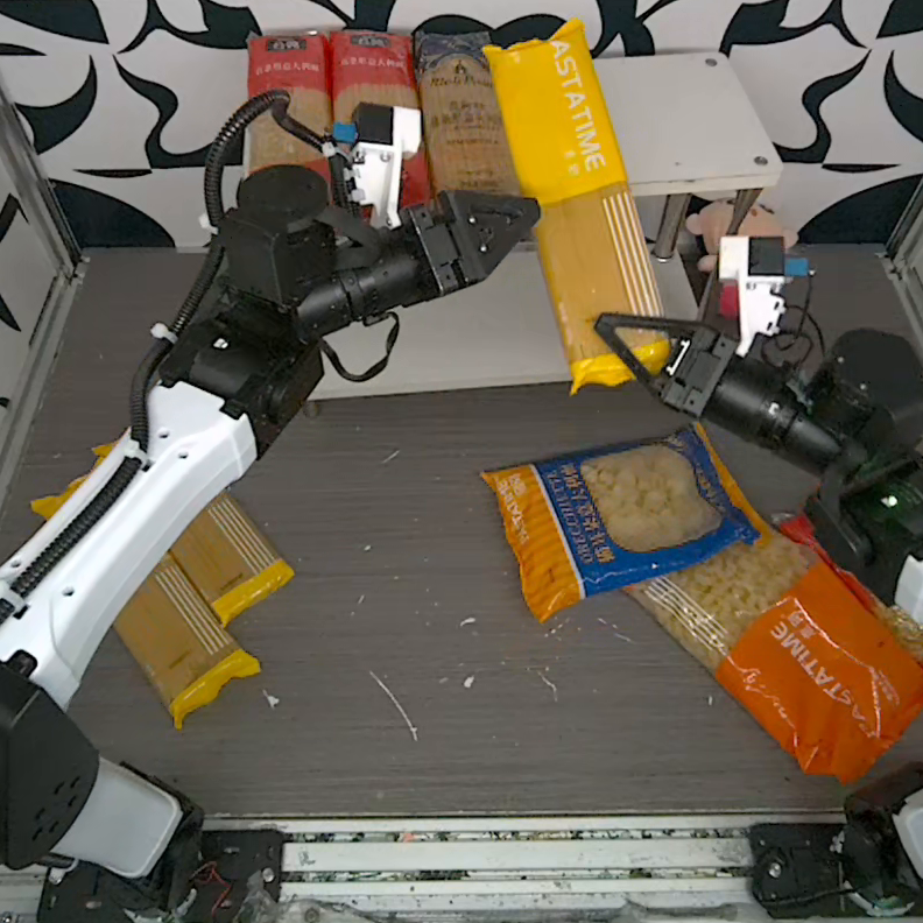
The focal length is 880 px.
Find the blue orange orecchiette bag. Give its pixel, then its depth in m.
(578, 526), 0.915 m
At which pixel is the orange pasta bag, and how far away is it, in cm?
(810, 656), 84.8 cm
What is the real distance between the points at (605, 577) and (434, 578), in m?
0.182
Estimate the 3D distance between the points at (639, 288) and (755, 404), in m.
0.122
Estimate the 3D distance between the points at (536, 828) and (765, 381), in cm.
46.2
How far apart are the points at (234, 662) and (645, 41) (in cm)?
82.8
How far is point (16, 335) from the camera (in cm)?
118.5
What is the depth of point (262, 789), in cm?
80.7
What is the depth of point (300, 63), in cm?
88.0
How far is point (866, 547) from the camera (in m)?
0.571
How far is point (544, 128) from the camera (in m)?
0.723
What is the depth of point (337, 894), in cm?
74.6
